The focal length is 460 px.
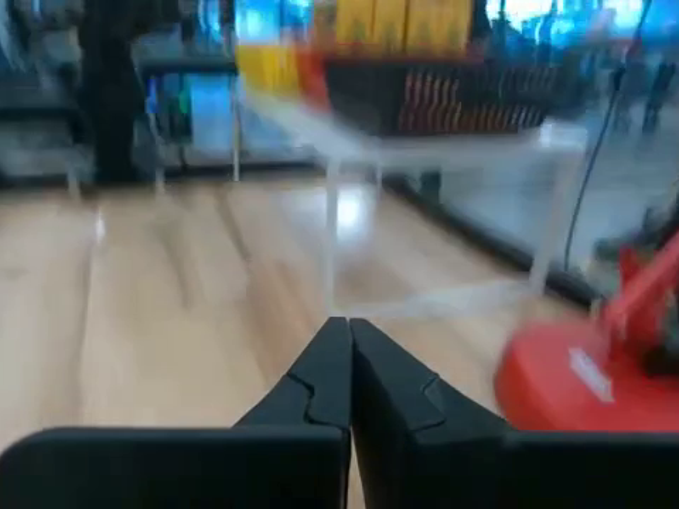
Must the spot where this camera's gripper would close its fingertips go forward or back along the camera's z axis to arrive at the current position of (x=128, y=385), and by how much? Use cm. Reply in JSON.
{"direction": "forward", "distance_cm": 16.8}

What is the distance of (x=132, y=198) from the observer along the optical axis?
573 mm

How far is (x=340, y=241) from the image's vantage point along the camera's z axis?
49.8 centimetres

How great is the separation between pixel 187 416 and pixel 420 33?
0.347 metres

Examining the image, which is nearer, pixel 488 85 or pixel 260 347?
pixel 488 85

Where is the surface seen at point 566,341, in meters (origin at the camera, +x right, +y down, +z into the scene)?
(0.148, 0.057, 0.309)

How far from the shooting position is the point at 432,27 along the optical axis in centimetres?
39.2

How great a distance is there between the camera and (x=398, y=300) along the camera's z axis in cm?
39.6

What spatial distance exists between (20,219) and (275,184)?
0.323 m

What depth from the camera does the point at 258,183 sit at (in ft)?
2.167

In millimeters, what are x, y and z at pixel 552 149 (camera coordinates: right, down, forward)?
(157, -78, 349)

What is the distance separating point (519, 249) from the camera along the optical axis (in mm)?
461

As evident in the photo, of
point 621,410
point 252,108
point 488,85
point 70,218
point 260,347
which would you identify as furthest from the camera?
point 70,218

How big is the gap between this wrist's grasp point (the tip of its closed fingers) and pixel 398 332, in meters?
0.249

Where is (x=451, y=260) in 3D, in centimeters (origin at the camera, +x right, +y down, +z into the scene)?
(11.3, 0.7, 47.3)

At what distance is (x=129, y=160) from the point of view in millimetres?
596

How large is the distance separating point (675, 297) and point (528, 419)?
0.109 meters

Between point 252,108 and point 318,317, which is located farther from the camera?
point 252,108

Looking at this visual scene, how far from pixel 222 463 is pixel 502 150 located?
1.093 ft

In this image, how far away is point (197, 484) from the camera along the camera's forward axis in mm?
34

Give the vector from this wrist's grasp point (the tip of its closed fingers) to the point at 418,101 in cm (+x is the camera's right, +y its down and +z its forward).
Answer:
(4.4, -11.3, 17.4)

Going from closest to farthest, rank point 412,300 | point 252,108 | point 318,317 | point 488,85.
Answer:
point 488,85 < point 318,317 < point 412,300 < point 252,108

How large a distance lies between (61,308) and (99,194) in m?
0.283

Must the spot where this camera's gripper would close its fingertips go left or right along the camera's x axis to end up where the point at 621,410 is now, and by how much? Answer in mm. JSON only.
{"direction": "right", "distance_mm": 147}

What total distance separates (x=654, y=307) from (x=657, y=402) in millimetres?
52

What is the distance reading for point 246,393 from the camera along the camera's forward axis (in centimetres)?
28.0

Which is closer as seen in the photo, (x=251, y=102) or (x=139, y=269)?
(x=139, y=269)
